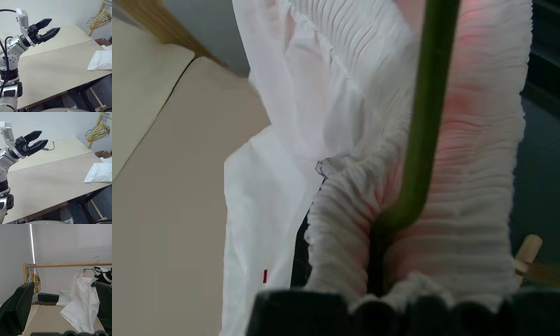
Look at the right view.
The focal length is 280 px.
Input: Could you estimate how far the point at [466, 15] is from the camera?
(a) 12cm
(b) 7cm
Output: a
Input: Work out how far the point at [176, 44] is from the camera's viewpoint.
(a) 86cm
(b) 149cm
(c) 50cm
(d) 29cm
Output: c
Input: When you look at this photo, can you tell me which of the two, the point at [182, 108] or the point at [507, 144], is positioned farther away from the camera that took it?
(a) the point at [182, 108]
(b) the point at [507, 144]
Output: a
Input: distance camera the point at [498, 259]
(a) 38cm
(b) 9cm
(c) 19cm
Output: b
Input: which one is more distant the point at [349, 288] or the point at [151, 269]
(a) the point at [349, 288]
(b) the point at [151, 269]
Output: b
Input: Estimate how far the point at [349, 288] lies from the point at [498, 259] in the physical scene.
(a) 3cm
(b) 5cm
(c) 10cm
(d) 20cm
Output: b
